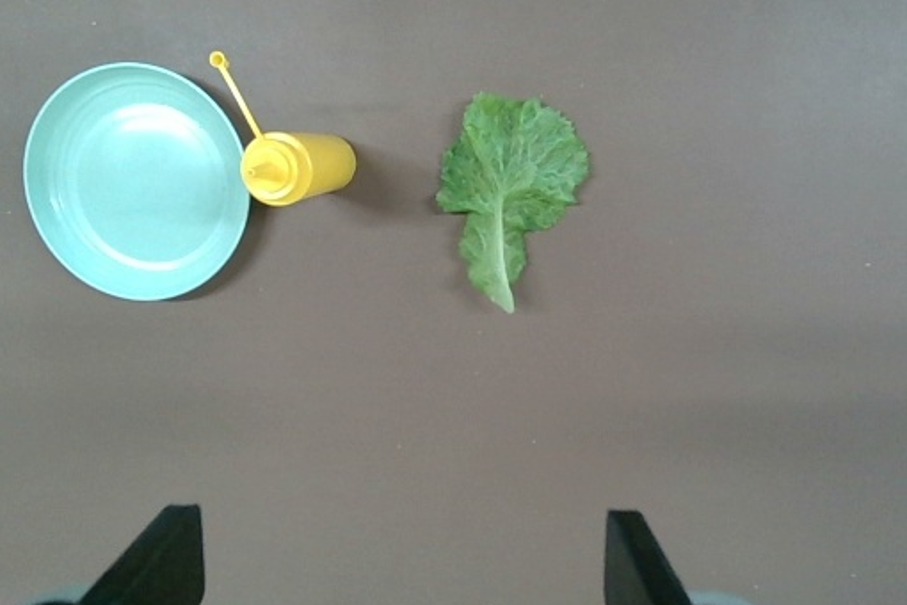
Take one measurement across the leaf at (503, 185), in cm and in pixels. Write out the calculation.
Actual span ≈ 14.0 cm
Edges: (462, 256), (549, 107)
Apparent span = √((549 − 462)² + (256 − 107)²) = 173 px
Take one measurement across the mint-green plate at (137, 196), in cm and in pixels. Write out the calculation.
Actual span ≈ 19.8 cm
Edges: (119, 65), (151, 299)
Apparent span = √((151 − 119)² + (299 − 65)²) = 236 px
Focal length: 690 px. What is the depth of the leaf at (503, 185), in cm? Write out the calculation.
Depth = focal length × actual span ÷ apparent span = 690 × 14.0 ÷ 173 = 55.8 cm
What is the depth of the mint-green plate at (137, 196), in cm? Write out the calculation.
Depth = focal length × actual span ÷ apparent span = 690 × 19.8 ÷ 236 = 57.9 cm
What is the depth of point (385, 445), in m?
0.624
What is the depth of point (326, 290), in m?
0.604
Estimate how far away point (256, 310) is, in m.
0.612
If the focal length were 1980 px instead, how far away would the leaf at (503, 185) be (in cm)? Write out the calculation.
Depth = focal length × actual span ÷ apparent span = 1980 × 14.0 ÷ 173 = 160.2 cm
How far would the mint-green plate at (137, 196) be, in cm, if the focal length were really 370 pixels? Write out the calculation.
Depth = focal length × actual span ÷ apparent span = 370 × 19.8 ÷ 236 = 31.0 cm
